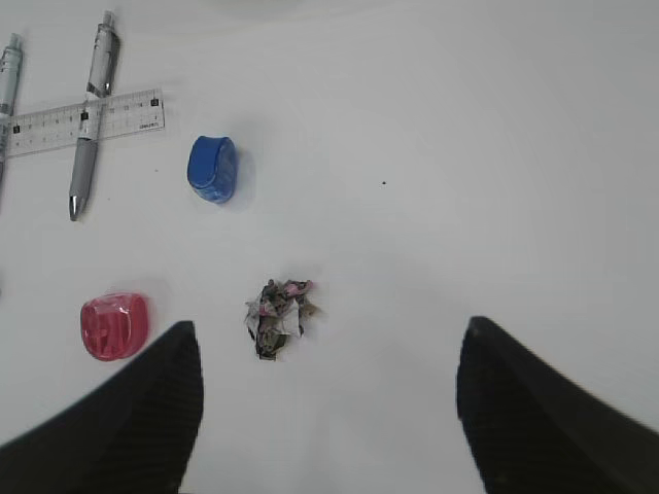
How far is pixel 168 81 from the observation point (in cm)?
35.2

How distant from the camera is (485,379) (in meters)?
0.10

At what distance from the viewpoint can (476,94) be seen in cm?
31.9

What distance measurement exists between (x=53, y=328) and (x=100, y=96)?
160 millimetres

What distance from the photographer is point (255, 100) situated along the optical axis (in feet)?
1.12

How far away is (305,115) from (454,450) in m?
0.22

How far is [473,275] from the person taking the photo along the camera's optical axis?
0.30m

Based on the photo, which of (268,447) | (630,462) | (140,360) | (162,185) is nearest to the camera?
(630,462)

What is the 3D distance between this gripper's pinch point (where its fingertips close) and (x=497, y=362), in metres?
0.04

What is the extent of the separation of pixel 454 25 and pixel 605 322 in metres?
0.20

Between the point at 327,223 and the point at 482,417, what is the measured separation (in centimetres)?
22.4

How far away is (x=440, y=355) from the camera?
300mm

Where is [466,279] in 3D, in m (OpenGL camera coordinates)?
(0.081, -0.031, -0.304)

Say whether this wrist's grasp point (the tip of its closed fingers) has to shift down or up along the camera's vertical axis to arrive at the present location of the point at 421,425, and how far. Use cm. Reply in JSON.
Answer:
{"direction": "down", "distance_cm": 9.0}

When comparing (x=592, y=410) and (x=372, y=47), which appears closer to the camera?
(x=592, y=410)

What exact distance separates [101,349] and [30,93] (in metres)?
0.19

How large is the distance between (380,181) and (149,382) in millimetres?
246

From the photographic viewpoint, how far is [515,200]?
30.6 centimetres

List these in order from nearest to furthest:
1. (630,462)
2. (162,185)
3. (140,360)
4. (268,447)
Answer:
(630,462), (140,360), (268,447), (162,185)

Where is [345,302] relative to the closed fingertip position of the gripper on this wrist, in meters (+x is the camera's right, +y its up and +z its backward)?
(0.010, -0.021, -0.191)

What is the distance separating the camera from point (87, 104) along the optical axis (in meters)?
0.35

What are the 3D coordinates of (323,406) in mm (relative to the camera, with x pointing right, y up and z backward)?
(-5, -108, -305)

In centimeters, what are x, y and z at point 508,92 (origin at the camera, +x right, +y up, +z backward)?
(11.0, 8.4, -31.6)

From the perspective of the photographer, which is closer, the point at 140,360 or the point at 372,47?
the point at 140,360

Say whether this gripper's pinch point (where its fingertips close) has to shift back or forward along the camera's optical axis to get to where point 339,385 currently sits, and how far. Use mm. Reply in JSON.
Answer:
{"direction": "forward", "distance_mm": 184}

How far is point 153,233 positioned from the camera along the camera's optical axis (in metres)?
0.34

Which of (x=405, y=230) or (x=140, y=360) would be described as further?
(x=405, y=230)
